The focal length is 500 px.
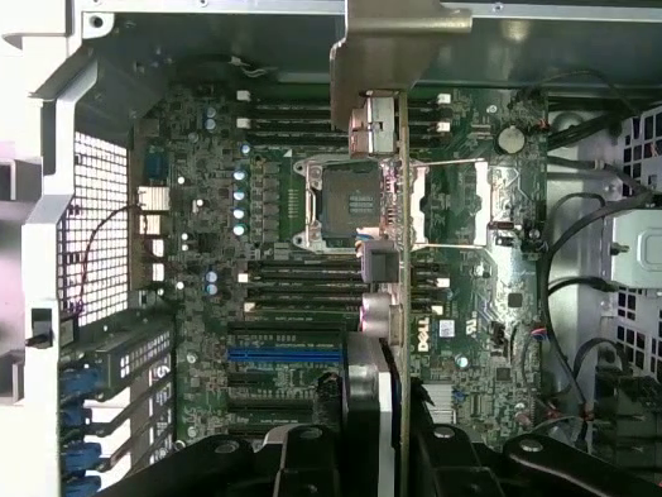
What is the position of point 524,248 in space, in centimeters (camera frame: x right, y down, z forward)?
(14.9, 0.0, 37.6)

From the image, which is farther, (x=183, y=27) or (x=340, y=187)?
(x=340, y=187)

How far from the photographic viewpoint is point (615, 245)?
0.973 feet

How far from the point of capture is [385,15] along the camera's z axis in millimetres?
100

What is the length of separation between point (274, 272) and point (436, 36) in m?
0.294

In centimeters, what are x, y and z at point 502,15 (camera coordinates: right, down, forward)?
(7.9, -10.8, 22.6)

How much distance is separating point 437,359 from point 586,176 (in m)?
0.187

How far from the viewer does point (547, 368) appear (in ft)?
1.257

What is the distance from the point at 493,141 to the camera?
1.225ft

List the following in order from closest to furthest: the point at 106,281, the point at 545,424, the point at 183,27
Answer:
the point at 183,27
the point at 106,281
the point at 545,424

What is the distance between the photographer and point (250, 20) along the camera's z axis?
0.243 m

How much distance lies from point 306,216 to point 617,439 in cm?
26.0

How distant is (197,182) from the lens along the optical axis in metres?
0.383

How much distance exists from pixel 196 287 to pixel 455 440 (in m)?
0.310

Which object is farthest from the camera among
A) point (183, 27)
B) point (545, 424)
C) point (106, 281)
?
point (545, 424)

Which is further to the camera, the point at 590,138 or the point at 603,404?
the point at 590,138

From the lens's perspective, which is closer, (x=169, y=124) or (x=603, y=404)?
(x=603, y=404)

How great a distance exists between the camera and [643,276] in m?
0.296

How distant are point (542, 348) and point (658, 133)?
0.579ft

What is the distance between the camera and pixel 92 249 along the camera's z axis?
29.7cm

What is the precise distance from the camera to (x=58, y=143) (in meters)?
0.250

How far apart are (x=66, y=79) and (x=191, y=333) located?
0.208 metres

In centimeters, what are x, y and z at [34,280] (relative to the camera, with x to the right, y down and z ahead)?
(-14.0, 1.5, 23.8)
